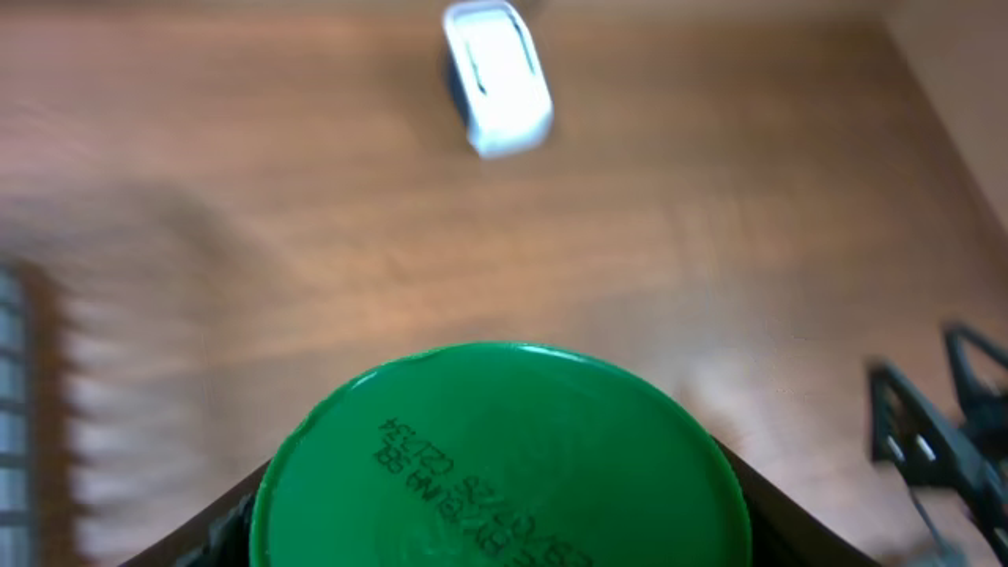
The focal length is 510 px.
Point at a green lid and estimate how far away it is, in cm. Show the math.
Position in the image: (498, 455)
Endpoints: (277, 455), (720, 455)
Size in the image = 720 - 277 = 443 px
Physical size: about 6.6 cm
Depth = focal length * physical size / size in the image = 510 * 6.6 / 443 = 7.6 cm
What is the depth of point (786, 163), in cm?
68.9
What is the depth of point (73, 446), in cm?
38.5
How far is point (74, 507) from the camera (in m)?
0.37
